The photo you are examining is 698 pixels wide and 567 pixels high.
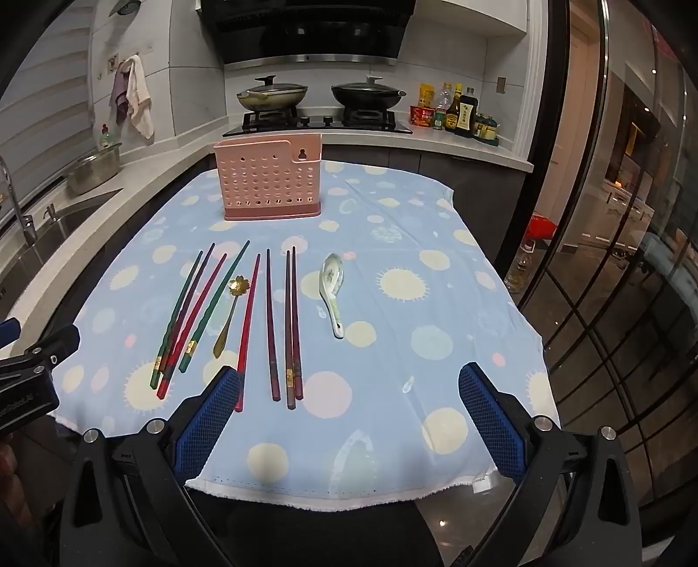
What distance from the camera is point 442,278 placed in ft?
1.216

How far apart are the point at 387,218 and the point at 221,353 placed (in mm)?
365

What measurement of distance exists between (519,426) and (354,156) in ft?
3.228

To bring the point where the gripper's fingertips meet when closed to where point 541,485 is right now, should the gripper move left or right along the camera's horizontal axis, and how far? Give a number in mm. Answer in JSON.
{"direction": "right", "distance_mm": 46}

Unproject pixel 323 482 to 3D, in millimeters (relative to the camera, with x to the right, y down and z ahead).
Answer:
(-21, 150, 176)

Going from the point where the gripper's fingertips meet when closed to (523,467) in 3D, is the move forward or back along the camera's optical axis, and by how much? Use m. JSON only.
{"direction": "back", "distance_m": 0.075}

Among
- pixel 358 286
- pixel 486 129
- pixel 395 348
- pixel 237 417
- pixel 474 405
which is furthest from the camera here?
pixel 486 129

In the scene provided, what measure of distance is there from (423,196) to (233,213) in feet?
1.367

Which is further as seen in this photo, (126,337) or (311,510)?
(126,337)

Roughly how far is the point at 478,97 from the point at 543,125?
0.567 metres

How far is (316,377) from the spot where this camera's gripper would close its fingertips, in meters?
0.132

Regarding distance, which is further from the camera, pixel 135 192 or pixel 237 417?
pixel 135 192

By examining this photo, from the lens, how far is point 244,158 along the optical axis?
388 millimetres

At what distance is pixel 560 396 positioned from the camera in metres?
0.965

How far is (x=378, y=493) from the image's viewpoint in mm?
171

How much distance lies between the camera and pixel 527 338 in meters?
0.298

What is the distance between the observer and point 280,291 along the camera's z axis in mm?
332

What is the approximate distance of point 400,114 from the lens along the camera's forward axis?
124.3 centimetres

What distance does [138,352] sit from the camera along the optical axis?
24.2 centimetres

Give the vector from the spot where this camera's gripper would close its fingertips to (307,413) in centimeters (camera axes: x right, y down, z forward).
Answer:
(-4.0, 7.0, 9.2)

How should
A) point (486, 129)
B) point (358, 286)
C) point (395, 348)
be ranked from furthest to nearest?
point (486, 129) → point (358, 286) → point (395, 348)

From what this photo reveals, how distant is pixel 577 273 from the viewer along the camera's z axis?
1739mm

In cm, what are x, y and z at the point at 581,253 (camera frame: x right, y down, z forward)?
(237.4, -41.4, 200.3)

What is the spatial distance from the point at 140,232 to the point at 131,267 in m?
0.128

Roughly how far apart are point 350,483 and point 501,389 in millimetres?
180

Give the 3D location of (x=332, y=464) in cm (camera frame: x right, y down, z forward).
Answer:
(-1.5, 13.8, 18.8)

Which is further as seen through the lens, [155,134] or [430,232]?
[155,134]
